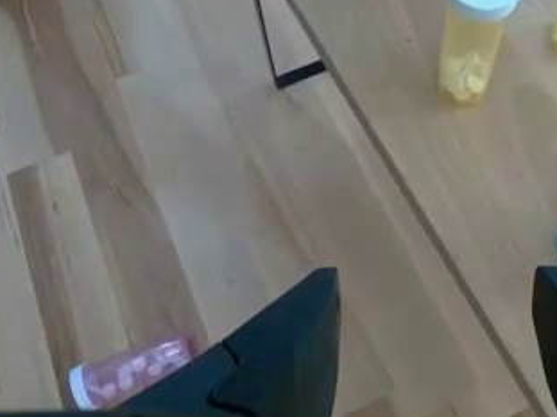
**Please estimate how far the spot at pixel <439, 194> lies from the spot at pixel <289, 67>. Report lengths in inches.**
10 in

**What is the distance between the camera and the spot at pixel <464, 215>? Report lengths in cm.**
22 cm

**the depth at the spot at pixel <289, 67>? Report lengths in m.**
0.45 m

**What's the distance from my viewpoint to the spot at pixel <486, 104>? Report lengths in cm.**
24 cm

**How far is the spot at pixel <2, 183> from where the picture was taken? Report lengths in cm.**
44 cm

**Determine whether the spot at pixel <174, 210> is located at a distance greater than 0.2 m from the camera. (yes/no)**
Yes

